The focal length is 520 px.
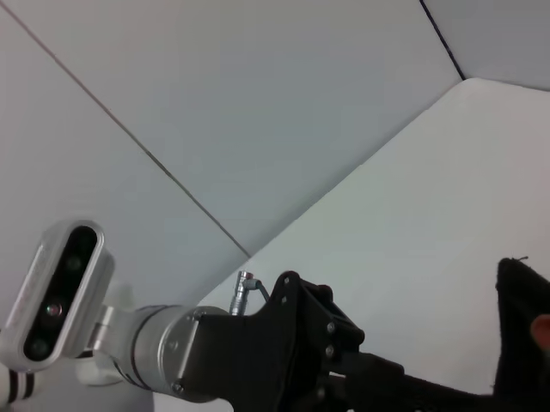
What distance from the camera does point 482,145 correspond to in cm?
61.2

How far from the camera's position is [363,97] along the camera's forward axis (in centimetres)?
74.0

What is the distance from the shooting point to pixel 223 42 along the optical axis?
0.659 metres

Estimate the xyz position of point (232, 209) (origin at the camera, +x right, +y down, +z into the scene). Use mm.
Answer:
(-68, 3, 734)

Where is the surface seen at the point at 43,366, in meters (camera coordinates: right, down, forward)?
(-0.132, 0.089, 0.293)

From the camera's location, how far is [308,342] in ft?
0.716

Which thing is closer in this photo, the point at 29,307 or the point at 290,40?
the point at 29,307

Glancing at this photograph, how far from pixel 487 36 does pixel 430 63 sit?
0.363 ft

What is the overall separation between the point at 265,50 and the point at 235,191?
0.194m

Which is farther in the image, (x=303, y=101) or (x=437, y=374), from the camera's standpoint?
(x=303, y=101)

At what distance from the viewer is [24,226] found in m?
0.656

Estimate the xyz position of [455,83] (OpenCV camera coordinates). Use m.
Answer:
(0.258, -0.184, 0.777)

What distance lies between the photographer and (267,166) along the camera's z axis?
72.9cm

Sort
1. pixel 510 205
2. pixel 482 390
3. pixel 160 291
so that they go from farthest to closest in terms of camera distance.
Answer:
pixel 160 291 > pixel 510 205 > pixel 482 390

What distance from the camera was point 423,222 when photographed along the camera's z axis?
1.883 ft

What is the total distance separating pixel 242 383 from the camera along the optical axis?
24.0cm

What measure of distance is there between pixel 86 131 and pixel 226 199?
0.656 feet

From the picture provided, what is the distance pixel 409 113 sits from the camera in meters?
0.772

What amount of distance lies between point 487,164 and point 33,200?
0.541m

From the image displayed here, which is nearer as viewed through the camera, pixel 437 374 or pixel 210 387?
pixel 210 387

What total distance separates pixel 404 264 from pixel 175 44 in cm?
37.9

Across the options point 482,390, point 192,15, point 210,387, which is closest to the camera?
point 210,387

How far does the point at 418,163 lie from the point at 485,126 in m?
0.088
